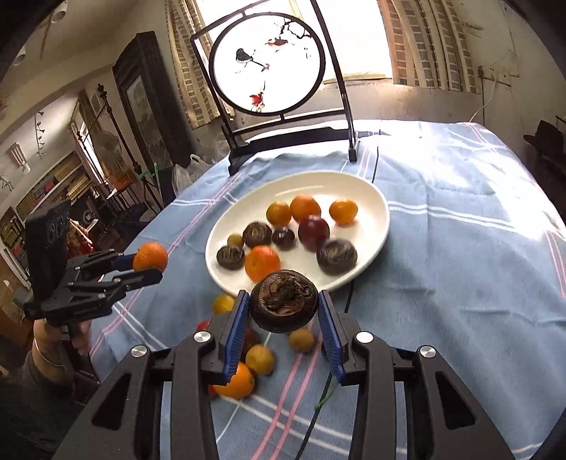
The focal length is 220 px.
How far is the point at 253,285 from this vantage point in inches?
10.15

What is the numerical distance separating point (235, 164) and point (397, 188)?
45.4 cm

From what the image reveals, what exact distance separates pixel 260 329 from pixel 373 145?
49.6 cm

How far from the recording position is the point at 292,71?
1.339 feet

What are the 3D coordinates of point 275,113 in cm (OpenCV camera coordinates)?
(-2.2, -33.1, 49.9)

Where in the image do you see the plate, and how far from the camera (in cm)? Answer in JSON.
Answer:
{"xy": [374, 208], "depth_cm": 27.3}

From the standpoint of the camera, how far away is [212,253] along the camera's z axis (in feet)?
0.969

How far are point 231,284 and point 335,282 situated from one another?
12.6 cm

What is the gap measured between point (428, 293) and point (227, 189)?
474 mm

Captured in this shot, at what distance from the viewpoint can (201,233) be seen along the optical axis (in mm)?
381

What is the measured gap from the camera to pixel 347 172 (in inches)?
16.56

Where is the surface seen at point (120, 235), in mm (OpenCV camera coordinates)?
(-2536, -79, 2675)

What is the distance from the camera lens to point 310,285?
0.388 feet

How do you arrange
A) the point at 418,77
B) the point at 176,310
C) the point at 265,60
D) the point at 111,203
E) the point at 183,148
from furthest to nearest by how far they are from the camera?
the point at 111,203 > the point at 183,148 > the point at 418,77 > the point at 265,60 > the point at 176,310

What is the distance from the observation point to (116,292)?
0.499 feet

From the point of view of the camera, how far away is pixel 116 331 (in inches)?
10.37

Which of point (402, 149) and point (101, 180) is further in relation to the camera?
point (101, 180)

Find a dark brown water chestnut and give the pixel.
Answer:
(283, 303)

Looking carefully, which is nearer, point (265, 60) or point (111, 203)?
point (265, 60)
